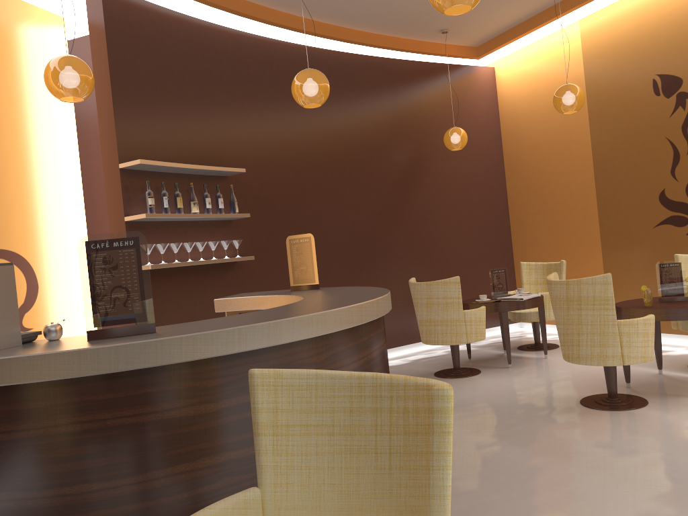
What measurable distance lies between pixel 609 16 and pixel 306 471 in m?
6.90

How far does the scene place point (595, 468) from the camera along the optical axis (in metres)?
3.34

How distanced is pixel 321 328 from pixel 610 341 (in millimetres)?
2612

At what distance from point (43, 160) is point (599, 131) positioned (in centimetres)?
603

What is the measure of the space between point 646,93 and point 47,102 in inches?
240

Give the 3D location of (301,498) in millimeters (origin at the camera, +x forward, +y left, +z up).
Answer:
(1766, 126, -712)

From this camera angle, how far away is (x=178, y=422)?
2231 millimetres

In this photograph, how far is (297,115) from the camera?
22.3 feet

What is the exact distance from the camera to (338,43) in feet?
23.6

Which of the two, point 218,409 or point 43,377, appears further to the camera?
point 218,409

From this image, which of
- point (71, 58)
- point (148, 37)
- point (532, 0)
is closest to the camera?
point (71, 58)

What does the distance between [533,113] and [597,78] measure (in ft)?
3.46

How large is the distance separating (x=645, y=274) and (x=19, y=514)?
258 inches

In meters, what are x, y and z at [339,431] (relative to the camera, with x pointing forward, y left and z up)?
(1.76, 0.01, -0.51)

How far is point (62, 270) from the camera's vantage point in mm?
5278

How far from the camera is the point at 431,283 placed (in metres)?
5.79

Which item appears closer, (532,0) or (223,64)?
(223,64)

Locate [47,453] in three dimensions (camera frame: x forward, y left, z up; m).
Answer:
(2.13, 1.06, -0.70)

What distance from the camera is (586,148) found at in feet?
24.0

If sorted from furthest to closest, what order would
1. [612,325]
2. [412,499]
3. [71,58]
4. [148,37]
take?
1. [148,37]
2. [612,325]
3. [71,58]
4. [412,499]

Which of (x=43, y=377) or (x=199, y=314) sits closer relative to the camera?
(x=43, y=377)

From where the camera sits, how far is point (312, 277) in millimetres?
4366

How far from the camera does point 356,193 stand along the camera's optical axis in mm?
7280
